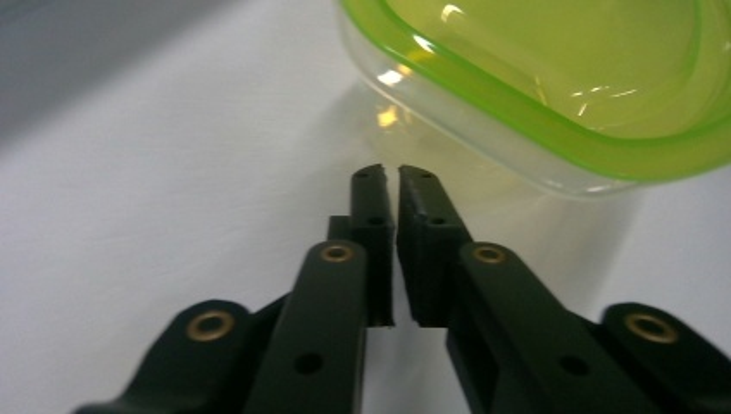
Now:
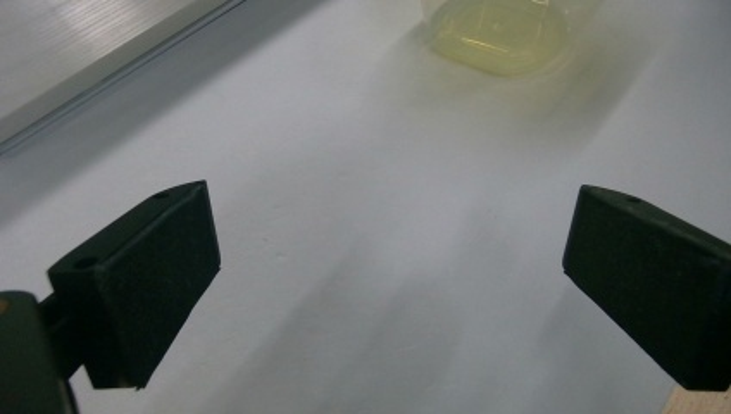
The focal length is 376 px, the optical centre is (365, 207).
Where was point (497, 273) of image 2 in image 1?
out of view
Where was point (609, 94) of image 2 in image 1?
[596, 240]
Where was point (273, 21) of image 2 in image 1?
[109, 49]
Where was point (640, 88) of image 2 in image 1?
[631, 234]
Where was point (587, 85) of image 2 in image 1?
[571, 224]
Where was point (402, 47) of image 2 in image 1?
[324, 130]
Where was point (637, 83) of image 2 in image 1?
[627, 224]
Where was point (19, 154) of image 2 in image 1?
out of view
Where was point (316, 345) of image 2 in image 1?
out of view
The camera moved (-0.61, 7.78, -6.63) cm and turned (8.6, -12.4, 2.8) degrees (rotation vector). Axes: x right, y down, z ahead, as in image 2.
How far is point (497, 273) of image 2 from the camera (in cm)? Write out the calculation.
Same point in image 1: out of view, so can't triangulate
Estimated depth ≈ 13.4 cm
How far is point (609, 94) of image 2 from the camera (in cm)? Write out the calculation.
Same point in image 1: (596, 240)
Lens distortion: small
Without the rotation = (596, 240) rotated by (-8.6, 12.4, -2.8) degrees = (740, 294)
Shift in y = 294 − 94 = 200 px
Pixels from centre = 294 − 207 = 87 px
Depth = (focal length × move down − pixels from centre × move ahead) ÷ shift = (376 × 7.78 − 87 × (-6.63)) ÷ 200 = (2925.28 − (-576.81)) ÷ 200 = 3502.09 ÷ 200 = 17.5 cm
